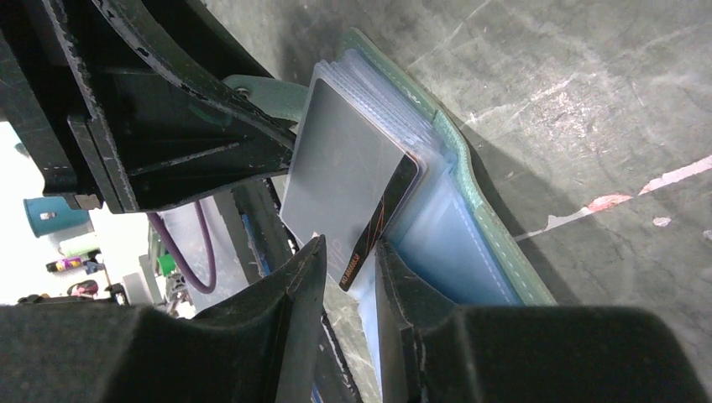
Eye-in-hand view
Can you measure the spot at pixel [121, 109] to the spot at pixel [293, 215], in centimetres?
8.2 cm.
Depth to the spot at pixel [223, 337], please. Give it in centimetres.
4.4 cm.
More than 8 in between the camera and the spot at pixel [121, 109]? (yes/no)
No.
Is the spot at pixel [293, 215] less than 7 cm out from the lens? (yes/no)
No.
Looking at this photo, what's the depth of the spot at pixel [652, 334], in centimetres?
3.1 cm.
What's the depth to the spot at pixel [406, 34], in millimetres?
133 mm.
